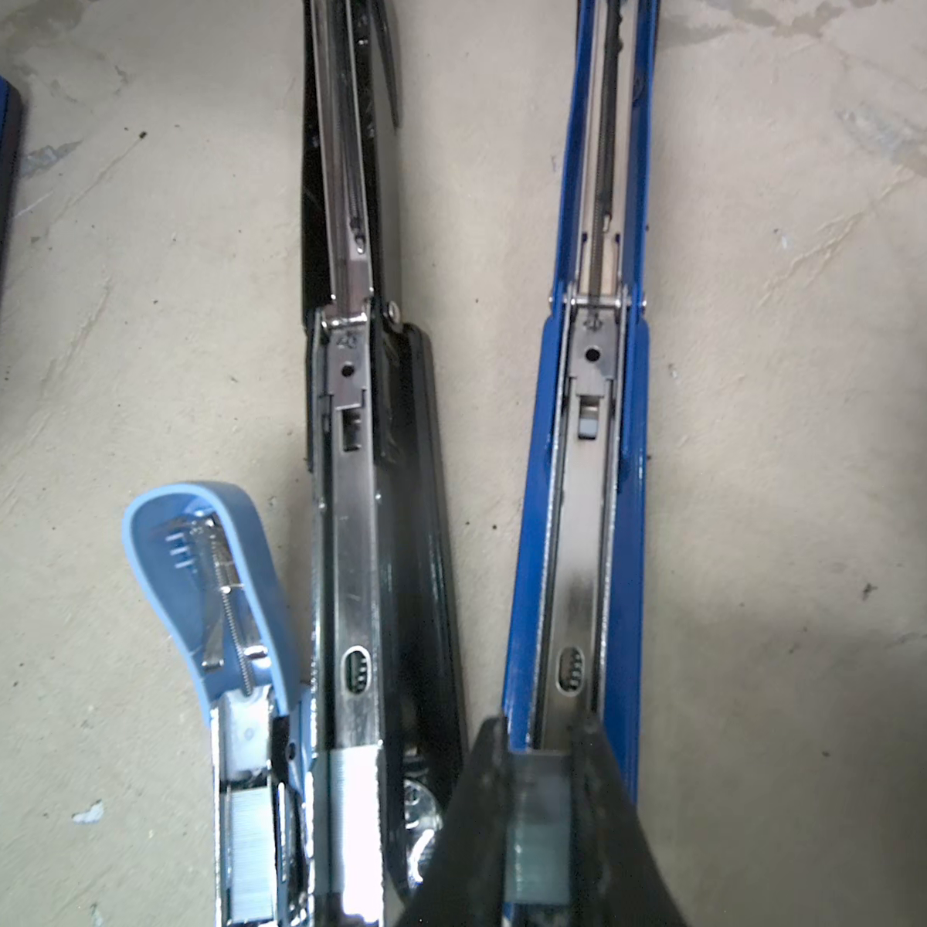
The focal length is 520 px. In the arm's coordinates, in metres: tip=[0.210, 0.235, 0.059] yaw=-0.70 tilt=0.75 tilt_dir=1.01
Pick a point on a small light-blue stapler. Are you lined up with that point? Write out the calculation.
Small light-blue stapler: at (208, 562)
Spot straight below the gripper: (533, 755)
Offset right in the picture ~ -0.086 m
Offset up in the picture ~ 0.036 m
Picture right, in the arm's axes = (cos(yaw), sin(yaw)) = (cos(-0.70), sin(-0.70)) = (0.765, -0.644)
Picture up, in the arm's axes = (-sin(yaw), cos(yaw)) = (0.644, 0.765)
Move = offset right * picture right + offset up * picture up = -0.086 * (0.765, -0.644) + 0.036 * (0.644, 0.765) = (-0.043, 0.083) m
Goal = tip + move = (0.210, 0.235) + (-0.043, 0.083) = (0.167, 0.318) m
Length of the move = sqrt((-0.043)**2 + 0.083**2) = 0.093 m
Lined up (within 0.02 m)? 0.093 >= 0.02, so no
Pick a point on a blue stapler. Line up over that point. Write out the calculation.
Blue stapler: at (633, 481)
Spot straight below the gripper: (533, 755)
Offset right in the picture ~ 0.022 m
Offset up in the picture ~ 0.053 m
Picture right, in the arm's axes = (cos(yaw), sin(yaw)) = (cos(-0.70), sin(-0.70)) = (0.765, -0.644)
Picture up, in the arm's axes = (-sin(yaw), cos(yaw)) = (0.644, 0.765)
Move = offset right * picture right + offset up * picture up = 0.022 * (0.765, -0.644) + 0.053 * (0.644, 0.765) = (0.051, 0.026) m
Goal = tip + move = (0.210, 0.235) + (0.051, 0.026) = (0.261, 0.261) m
Length of the move = sqrt(0.051**2 + 0.026**2) = 0.057 m
Lined up before the move (within 0.02 m)? 0.057 >= 0.02, so no
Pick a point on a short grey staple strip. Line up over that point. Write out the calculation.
Short grey staple strip: at (538, 839)
Spot straight below the gripper: (533, 755)
Offset right in the picture ~ 0.003 m
Offset up in the picture ~ -0.008 m
Picture right, in the arm's axes = (cos(yaw), sin(yaw)) = (cos(-0.70), sin(-0.70)) = (0.765, -0.644)
Picture up, in the arm's axes = (-sin(yaw), cos(yaw)) = (0.644, 0.765)
Move = offset right * picture right + offset up * picture up = 0.003 * (0.765, -0.644) + (-0.008) * (0.644, 0.765) = (-0.003, -0.008) m
Goal = tip + move = (0.210, 0.235) + (-0.003, -0.008) = (0.207, 0.227) m
Length of the move = sqrt((-0.003)**2 + (-0.008)**2) = 0.009 m
Lined up before the move (within 0.02 m)? 0.009 < 0.02, so yes
